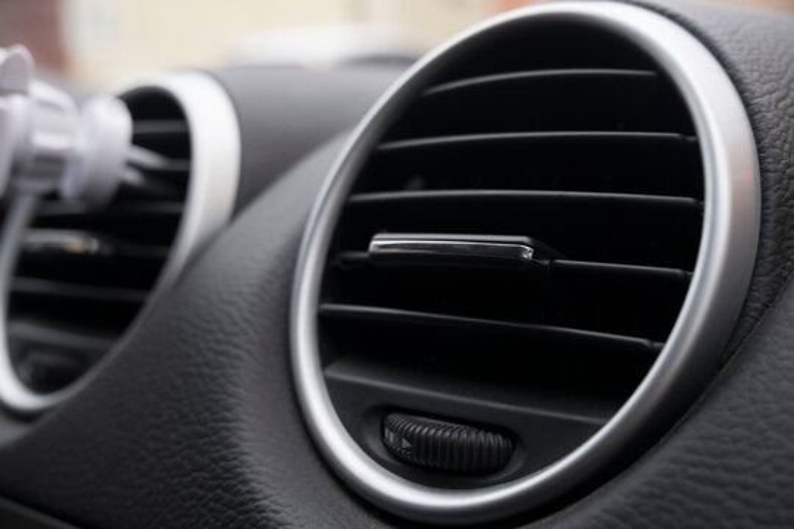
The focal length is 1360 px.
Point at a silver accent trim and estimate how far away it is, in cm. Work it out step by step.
Location: (452, 249)
Edges: (369, 247), (534, 252)
Span in the image = √((534 - 369)² + (252 - 247)²) = 165 px
Real span ≈ 2.9 cm
Depth = focal length × real span / span in the image = 1360 × 2.9 / 165 = 23.9 cm
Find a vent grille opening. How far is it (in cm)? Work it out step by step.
Location: (543, 185)
Edges: (393, 468), (627, 44)
Span in the image = √((627 - 393)² + (468 - 44)²) = 484 px
Real span ≈ 8.8 cm
Depth = focal length × real span / span in the image = 1360 × 8.8 / 484 = 24.7 cm
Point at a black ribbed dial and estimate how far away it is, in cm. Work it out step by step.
Location: (446, 444)
Edges: (383, 432), (509, 457)
Span in the image = √((509 - 383)² + (457 - 432)²) = 128 px
Real span ≈ 2.2 cm
Depth = focal length × real span / span in the image = 1360 × 2.2 / 128 = 23.4 cm
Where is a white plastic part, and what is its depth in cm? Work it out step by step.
Location: (99, 153)
Edges: (84, 203), (113, 99)
Span in the image = √((113 - 84)² + (203 - 99)²) = 108 px
Real span ≈ 2.5 cm
Depth = focal length × real span / span in the image = 1360 × 2.5 / 108 = 31.5 cm
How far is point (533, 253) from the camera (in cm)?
23.0
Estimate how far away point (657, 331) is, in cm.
23.4
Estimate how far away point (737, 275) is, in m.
0.216
